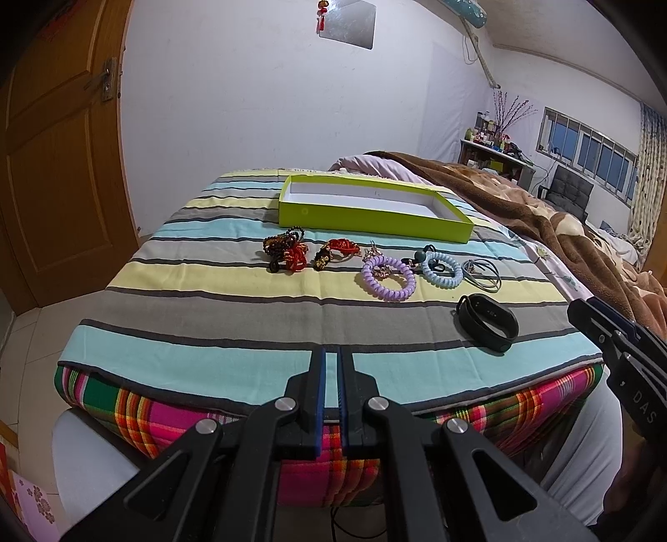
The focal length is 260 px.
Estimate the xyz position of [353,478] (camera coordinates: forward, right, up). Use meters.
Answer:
(0.122, 0.015, -0.115)

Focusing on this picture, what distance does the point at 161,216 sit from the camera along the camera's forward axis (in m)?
1.150

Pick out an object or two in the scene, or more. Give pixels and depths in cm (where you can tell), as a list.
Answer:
- lime green open box (375, 209)
- black wristband (488, 321)
- wooden door (54, 167)
- striped cloth (209, 300): 20.0 cm
- light blue coil ring (442, 273)
- purple coil ring (389, 277)

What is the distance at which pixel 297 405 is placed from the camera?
81 mm

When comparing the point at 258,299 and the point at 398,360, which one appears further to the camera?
the point at 258,299

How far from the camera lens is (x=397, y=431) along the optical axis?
0.066m

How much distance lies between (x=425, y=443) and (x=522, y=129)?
304.1 cm

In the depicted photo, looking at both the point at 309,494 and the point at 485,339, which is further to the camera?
the point at 485,339

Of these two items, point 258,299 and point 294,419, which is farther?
point 258,299

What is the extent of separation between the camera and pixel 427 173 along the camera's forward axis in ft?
2.508

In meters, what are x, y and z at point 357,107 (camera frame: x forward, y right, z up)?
(1.349, 0.178, 1.153)

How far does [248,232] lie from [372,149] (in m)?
1.637

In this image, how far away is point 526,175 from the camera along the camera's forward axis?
1730 millimetres

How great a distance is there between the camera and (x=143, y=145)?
0.875 m

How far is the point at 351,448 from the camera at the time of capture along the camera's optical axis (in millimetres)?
68

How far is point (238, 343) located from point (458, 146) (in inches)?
107.09

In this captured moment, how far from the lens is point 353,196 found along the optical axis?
441 mm

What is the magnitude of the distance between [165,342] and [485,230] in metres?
0.484
